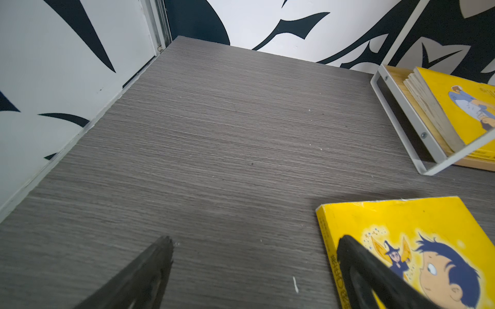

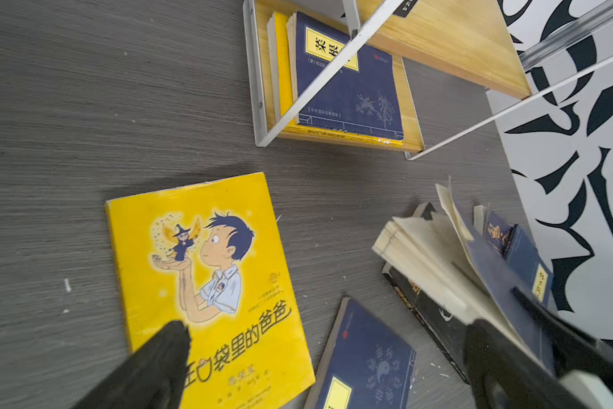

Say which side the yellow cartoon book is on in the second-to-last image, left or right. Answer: right
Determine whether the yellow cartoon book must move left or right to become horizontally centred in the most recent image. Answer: right
